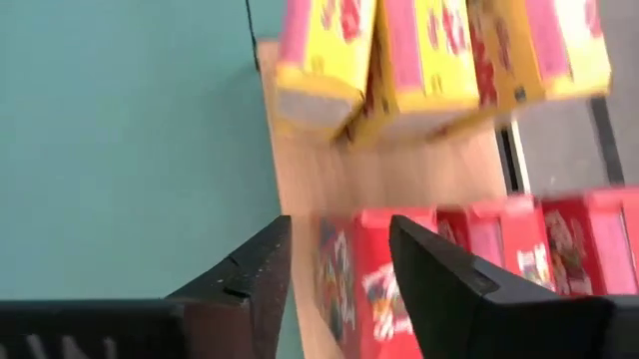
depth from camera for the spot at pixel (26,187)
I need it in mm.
277mm
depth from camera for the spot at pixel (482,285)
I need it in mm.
62mm
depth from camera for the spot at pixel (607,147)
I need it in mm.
1313mm
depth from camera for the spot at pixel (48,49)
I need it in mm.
290mm
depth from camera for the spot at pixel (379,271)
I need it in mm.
138mm
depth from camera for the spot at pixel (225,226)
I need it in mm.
294mm
